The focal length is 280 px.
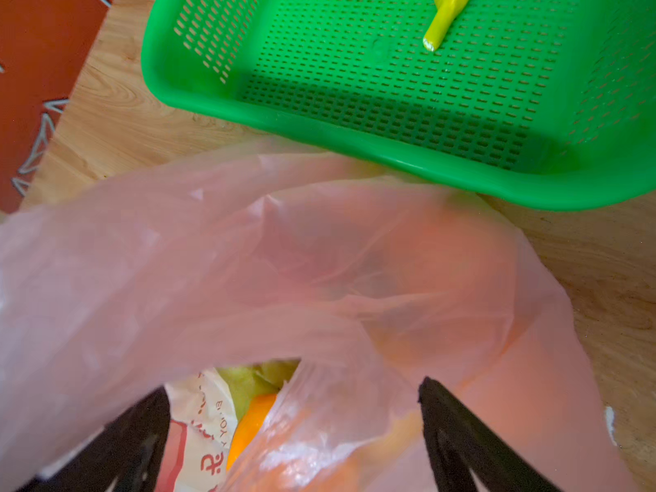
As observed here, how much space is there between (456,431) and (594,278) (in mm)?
201

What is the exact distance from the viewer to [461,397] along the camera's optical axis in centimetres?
18.0

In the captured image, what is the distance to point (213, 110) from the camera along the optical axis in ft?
0.657

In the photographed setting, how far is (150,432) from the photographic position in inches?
3.04

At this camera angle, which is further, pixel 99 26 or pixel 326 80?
pixel 99 26

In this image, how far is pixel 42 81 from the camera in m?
0.399

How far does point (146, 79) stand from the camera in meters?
0.226

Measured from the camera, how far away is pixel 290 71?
293 mm

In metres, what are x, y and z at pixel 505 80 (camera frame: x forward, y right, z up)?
(0.241, 0.143, 0.127)

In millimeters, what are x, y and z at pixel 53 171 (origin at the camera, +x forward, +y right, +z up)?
(388, -441, 112)

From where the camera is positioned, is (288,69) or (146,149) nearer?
(288,69)

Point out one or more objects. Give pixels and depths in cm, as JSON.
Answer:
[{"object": "yellow banana", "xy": [440, 25], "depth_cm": 24.2}, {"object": "green basket", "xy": [336, 136], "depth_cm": 17.1}]

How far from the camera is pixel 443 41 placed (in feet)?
0.846

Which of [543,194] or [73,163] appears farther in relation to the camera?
[73,163]

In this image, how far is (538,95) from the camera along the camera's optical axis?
0.757ft

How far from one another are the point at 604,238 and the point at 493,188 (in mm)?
130

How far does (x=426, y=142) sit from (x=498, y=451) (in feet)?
0.736

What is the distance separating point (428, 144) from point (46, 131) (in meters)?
0.622
